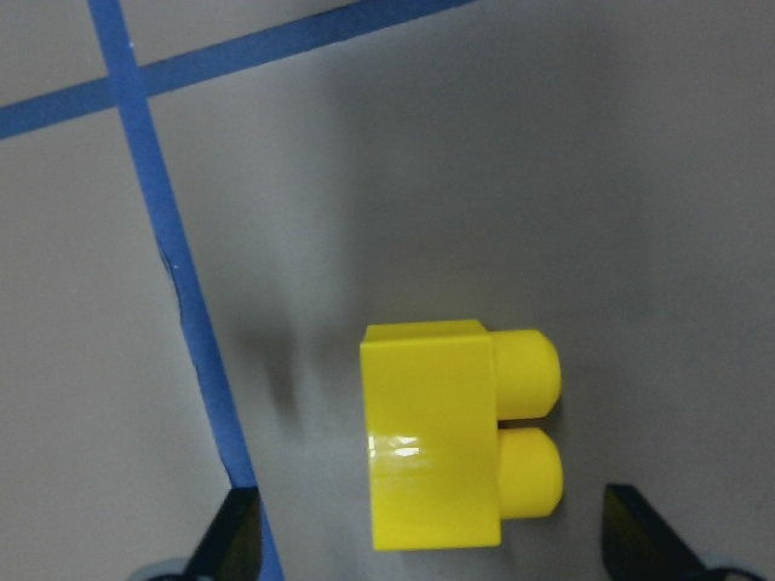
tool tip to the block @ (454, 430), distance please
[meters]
0.020 meters

